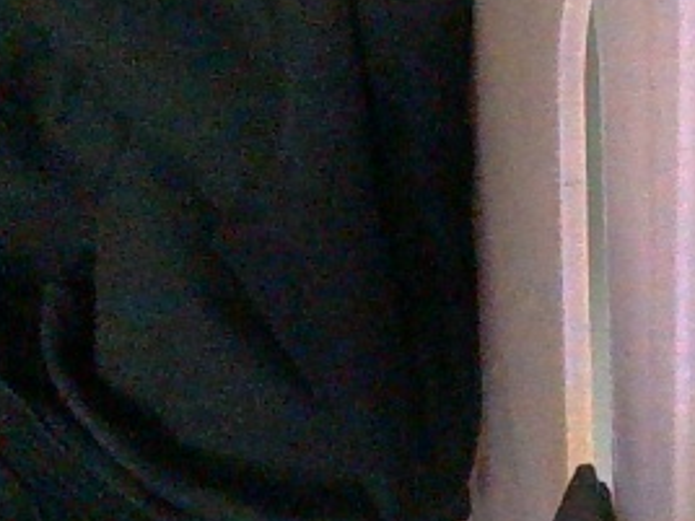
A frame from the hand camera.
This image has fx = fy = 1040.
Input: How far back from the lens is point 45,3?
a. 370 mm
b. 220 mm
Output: b. 220 mm
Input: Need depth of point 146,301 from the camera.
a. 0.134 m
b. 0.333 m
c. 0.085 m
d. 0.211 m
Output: d. 0.211 m
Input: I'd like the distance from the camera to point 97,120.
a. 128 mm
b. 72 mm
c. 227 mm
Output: c. 227 mm
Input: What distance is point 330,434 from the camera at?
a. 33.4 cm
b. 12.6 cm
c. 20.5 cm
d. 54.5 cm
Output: c. 20.5 cm
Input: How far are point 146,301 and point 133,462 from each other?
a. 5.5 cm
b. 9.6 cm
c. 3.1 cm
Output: c. 3.1 cm
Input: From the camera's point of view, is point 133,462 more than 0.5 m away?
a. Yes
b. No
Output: b. No
